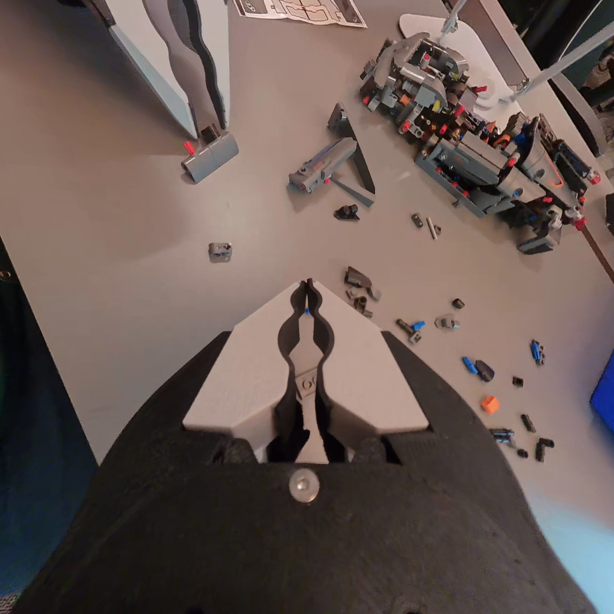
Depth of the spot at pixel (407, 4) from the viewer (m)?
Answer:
about 0.356 m
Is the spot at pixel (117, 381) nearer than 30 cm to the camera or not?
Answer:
yes
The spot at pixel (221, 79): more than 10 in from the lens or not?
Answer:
no
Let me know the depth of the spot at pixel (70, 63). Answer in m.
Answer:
about 0.181 m
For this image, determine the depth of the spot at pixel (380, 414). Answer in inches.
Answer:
about 2.6 in
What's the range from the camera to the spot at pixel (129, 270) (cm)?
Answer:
about 16.2 cm
